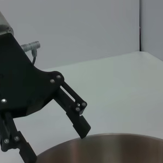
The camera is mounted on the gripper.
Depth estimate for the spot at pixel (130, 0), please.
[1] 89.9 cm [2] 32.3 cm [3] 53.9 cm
[1] 89.9 cm
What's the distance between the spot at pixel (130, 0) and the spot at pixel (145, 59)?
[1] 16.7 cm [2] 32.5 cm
[1] 16.7 cm
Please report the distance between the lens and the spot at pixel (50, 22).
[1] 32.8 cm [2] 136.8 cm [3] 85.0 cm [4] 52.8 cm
[3] 85.0 cm
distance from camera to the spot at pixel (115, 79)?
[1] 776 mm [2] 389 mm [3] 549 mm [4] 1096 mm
[1] 776 mm
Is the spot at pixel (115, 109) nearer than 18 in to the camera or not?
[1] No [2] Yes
[1] No
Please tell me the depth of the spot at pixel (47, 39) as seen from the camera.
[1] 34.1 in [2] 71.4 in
[1] 34.1 in
